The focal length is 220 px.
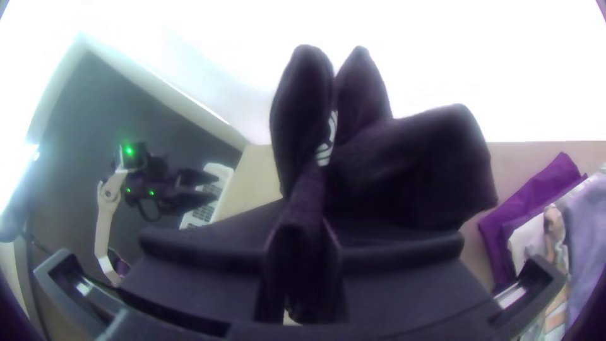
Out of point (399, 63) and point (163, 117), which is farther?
point (163, 117)

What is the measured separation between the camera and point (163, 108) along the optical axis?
4.686 feet

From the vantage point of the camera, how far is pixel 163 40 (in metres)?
0.580

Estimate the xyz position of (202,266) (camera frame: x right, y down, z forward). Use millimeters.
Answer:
(-21, 25, 37)

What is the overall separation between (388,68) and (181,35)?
0.594 m

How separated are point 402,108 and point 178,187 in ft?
1.747

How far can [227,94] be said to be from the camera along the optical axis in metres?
0.817

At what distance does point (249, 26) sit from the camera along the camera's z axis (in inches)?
17.05

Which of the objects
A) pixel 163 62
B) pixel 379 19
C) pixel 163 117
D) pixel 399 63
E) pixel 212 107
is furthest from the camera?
pixel 163 117

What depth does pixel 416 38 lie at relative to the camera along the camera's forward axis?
0.314 metres

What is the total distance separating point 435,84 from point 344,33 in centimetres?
21.6

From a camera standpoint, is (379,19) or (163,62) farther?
(163,62)

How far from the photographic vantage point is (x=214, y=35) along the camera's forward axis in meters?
0.495

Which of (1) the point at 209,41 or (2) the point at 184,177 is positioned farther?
(1) the point at 209,41

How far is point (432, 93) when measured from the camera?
1.332 feet

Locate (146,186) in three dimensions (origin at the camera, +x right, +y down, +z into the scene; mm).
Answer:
(-310, 82, 339)

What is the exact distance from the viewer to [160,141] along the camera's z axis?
1414 mm

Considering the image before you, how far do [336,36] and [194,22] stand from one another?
38.5 cm

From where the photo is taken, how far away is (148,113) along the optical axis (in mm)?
1342

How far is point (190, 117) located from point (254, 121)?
0.874m

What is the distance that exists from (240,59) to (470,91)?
0.593 metres

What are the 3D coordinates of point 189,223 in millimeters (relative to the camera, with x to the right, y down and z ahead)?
(-662, 457, 1070)

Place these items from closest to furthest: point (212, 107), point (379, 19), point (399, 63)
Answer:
point (379, 19) → point (399, 63) → point (212, 107)
